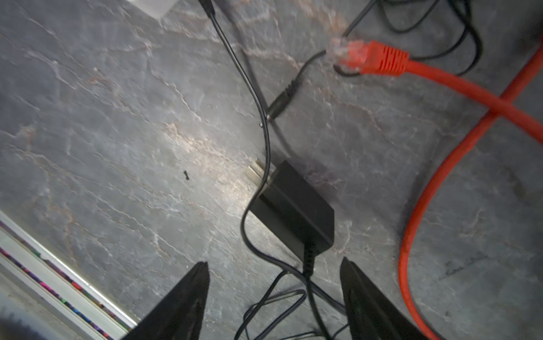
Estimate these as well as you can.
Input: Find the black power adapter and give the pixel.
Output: (293, 208)
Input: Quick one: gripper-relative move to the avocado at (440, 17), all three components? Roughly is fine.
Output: I can't tell, because I don't see any avocado.
